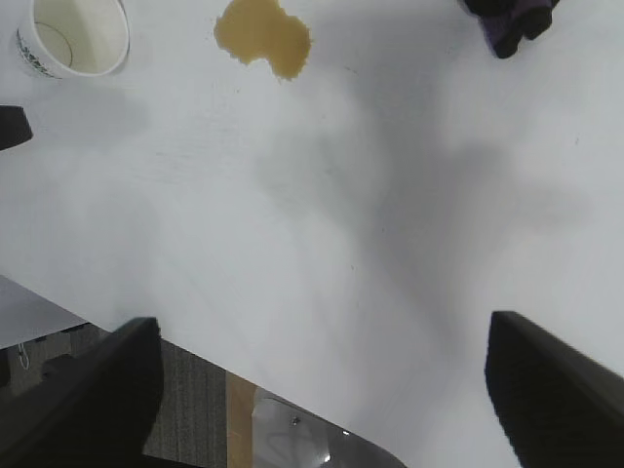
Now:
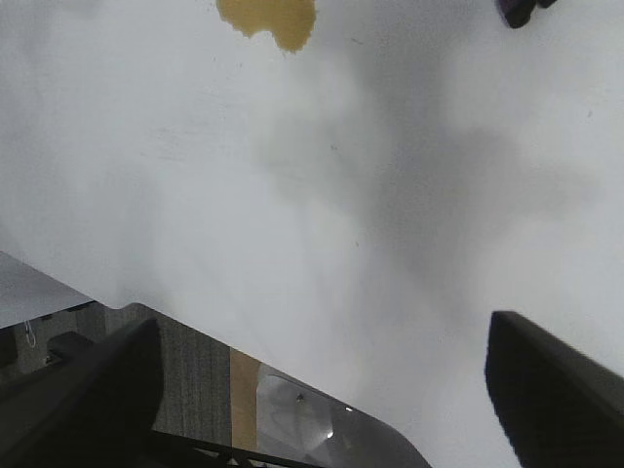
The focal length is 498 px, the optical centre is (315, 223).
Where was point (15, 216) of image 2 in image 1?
[11, 239]
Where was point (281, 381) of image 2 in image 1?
[277, 404]
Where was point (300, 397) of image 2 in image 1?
[297, 420]
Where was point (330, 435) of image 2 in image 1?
[327, 459]
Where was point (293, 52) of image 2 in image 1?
[289, 79]
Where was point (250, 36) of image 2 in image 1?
[246, 64]
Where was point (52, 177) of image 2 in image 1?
[49, 200]
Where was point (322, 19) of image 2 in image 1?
[317, 47]
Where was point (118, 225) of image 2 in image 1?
[115, 247]
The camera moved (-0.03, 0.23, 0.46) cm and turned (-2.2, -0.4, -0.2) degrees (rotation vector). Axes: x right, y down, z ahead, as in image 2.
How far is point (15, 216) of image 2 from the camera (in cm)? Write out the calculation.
In image 1: (11, 239)
Lens distortion: small
Corrected for the turn = (11, 239) rotated by (2.2, 0.4, 0.2) degrees = (16, 219)
Shift in y = 219 − 216 = 3 px, too small to triangulate
Depth ≈ 64.4 cm
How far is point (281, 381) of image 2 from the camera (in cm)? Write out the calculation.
In image 1: (277, 404)
Lens distortion: small
Corrected for the turn = (277, 404) rotated by (2.2, 0.4, 0.2) degrees = (280, 382)
Shift in x = 280 − 281 = -1 px, too small to triangulate
Depth ≈ 40.6 cm
